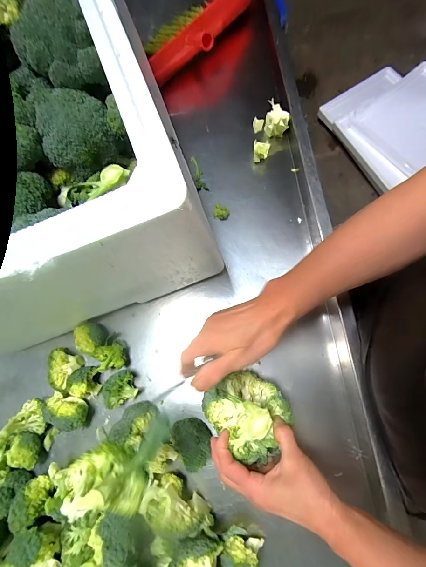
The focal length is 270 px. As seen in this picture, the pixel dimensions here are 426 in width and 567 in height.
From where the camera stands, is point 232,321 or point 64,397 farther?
point 64,397

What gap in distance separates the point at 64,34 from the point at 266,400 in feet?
1.712

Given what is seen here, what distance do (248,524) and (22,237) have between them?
1.507ft

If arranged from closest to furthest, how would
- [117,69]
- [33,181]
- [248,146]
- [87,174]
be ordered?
1. [117,69]
2. [33,181]
3. [87,174]
4. [248,146]

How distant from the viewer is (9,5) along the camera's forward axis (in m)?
0.348

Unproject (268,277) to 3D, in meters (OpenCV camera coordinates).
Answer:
(0.096, -0.011, 0.477)

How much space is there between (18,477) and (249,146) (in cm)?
69.0

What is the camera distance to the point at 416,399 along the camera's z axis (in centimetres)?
27.5

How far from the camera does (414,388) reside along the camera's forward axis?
28.0 centimetres

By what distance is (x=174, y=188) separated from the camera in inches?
8.48

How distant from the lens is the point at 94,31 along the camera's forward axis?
0.246m

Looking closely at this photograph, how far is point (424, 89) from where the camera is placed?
3.960 ft

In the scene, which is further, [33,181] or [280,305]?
[33,181]

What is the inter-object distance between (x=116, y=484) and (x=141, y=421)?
0.595 feet

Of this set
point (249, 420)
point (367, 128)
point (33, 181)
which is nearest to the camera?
point (249, 420)

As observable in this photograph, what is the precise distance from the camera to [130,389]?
430 millimetres

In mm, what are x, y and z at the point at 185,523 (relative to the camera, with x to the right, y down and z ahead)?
(-34, 303, 344)

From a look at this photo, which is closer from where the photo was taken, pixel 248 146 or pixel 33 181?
pixel 33 181

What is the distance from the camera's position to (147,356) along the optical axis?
18.02 inches

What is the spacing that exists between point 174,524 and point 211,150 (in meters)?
0.610

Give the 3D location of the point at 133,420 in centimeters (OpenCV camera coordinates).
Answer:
(-11.6, 20.1, 39.9)

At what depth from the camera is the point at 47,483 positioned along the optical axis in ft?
1.294

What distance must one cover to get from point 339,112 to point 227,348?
1471mm
